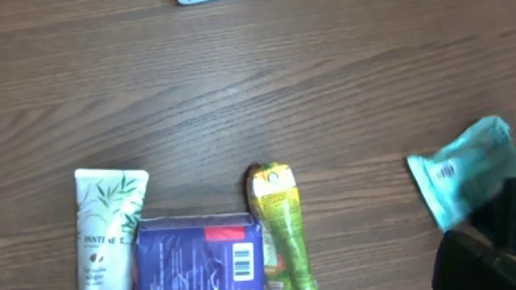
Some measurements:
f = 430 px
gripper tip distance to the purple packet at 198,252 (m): 0.315
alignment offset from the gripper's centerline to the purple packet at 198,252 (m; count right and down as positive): [-0.003, 0.225]
